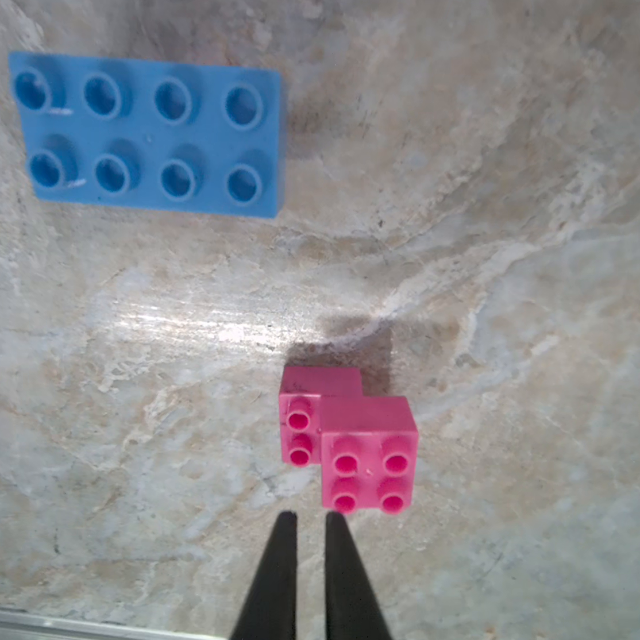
- If the red stepped lego assembly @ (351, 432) stays put, which way does the blue brick @ (141, 133) go to reach it, right or left?
- Right.
- As seen in the frame, should the red stepped lego assembly be carried up or down to reach the blue brick @ (141, 133)?
- Up.
